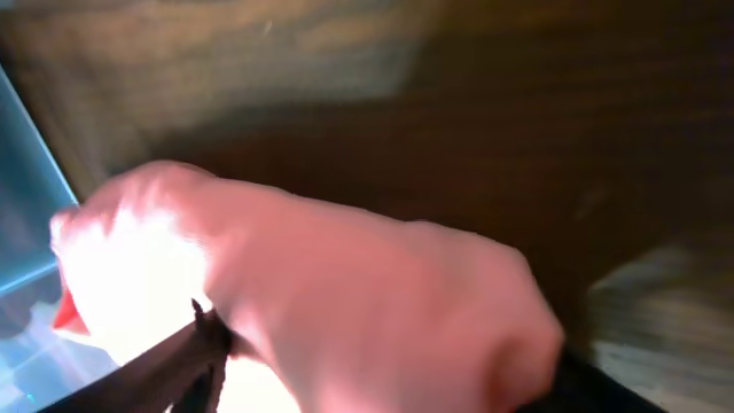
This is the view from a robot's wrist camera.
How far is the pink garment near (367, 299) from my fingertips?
Around 31 mm to the pink garment near (367, 299).

